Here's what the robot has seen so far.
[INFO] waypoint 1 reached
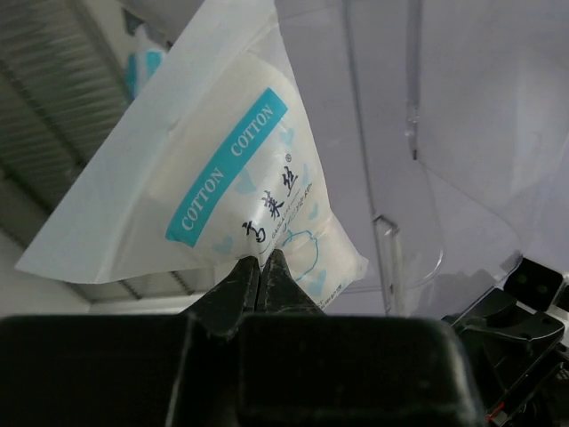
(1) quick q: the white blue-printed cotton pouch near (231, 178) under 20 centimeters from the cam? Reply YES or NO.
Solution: YES
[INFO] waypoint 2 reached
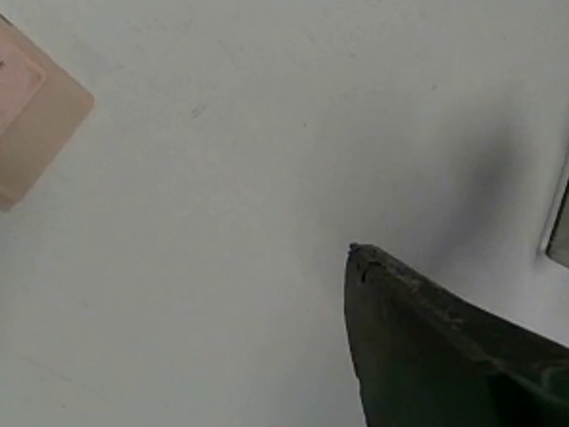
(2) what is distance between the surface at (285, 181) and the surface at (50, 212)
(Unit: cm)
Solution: 11.0 centimeters
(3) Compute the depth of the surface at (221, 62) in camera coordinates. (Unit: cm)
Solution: 26.9 centimeters
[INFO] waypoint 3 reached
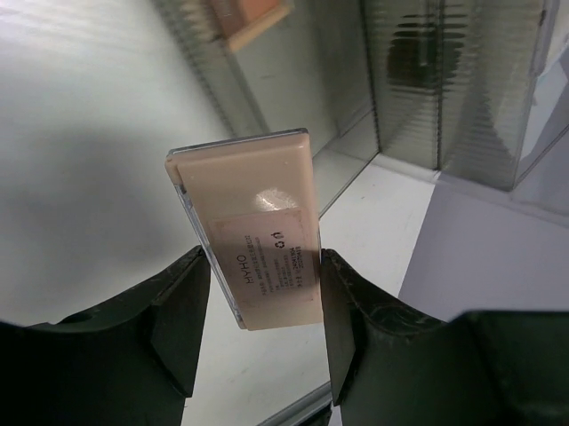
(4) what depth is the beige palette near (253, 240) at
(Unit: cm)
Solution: 13.4 centimeters
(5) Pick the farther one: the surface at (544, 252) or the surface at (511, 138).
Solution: the surface at (544, 252)
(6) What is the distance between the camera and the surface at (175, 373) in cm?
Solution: 9.3 centimeters
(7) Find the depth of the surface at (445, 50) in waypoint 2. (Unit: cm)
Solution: 36.0 centimeters
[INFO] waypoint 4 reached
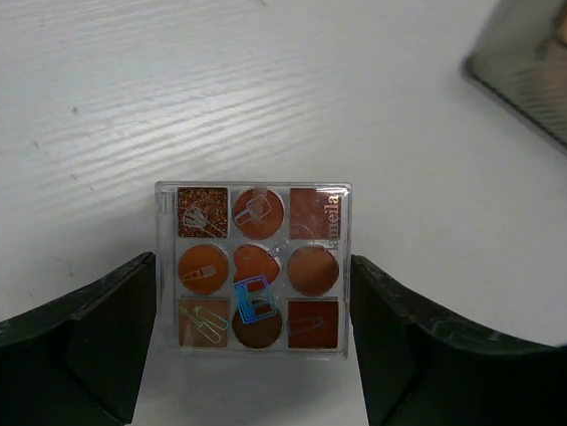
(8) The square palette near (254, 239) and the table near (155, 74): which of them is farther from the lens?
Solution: the table
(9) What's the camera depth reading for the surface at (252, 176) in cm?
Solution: 17.1 centimeters
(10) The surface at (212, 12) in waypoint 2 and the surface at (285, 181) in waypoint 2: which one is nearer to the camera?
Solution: the surface at (212, 12) in waypoint 2
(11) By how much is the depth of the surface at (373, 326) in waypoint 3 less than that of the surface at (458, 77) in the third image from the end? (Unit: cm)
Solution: 31.0 centimeters
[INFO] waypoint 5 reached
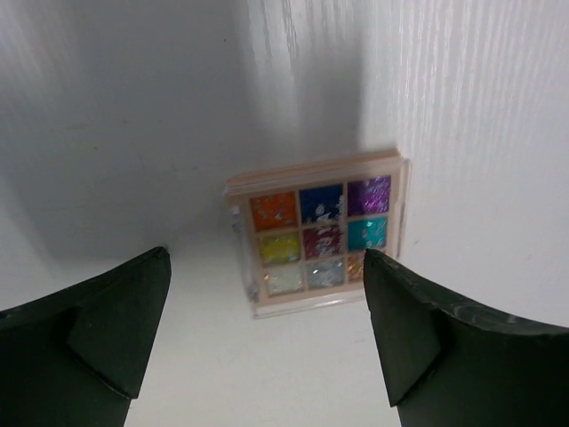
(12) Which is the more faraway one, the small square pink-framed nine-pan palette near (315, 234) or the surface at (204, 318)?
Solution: the surface at (204, 318)
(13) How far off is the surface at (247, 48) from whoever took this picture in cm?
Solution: 10.7 centimeters
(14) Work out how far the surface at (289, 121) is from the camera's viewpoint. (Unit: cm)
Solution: 12.1 centimeters
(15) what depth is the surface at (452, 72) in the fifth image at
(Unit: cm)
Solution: 11.9 centimeters
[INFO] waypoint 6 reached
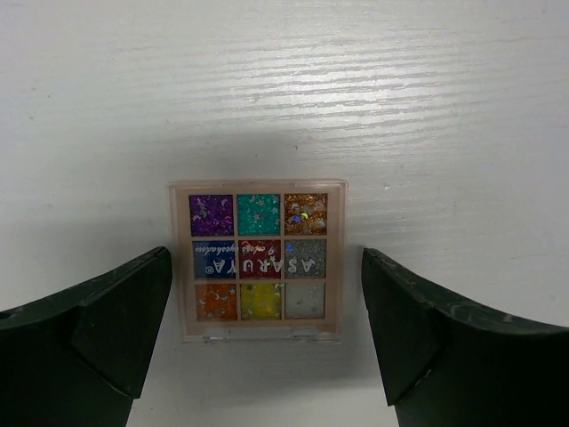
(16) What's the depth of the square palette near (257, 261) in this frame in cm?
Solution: 14.8 centimeters
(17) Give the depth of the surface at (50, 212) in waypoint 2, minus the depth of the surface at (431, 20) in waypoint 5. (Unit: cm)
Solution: 13.7 centimeters
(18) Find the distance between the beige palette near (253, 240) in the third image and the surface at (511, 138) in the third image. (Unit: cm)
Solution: 17.1 centimeters
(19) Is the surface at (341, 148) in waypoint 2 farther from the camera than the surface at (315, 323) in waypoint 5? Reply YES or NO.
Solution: YES
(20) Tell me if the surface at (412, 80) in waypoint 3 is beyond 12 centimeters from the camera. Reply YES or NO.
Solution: YES
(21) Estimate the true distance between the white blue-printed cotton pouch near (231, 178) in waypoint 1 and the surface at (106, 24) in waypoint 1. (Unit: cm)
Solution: 9.3 centimeters
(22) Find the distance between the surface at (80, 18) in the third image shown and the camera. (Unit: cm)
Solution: 17.2 centimeters
